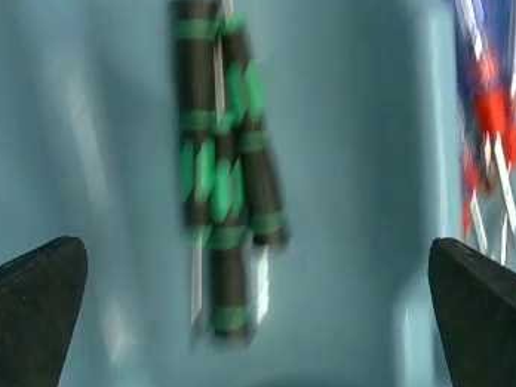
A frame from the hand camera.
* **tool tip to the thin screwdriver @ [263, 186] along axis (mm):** 71
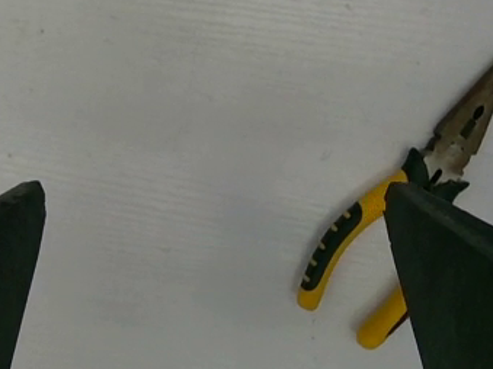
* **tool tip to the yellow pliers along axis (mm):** 82
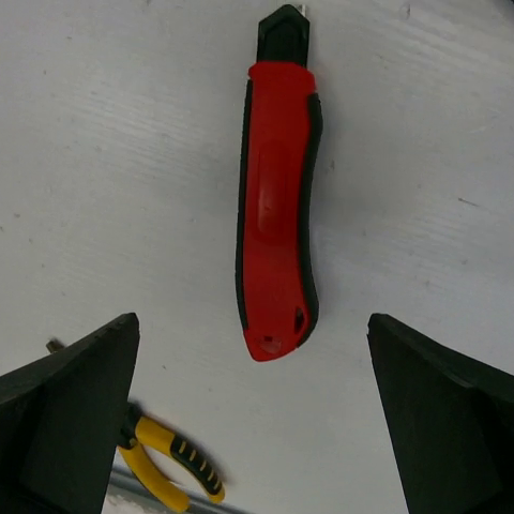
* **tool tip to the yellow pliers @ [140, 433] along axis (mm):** 18
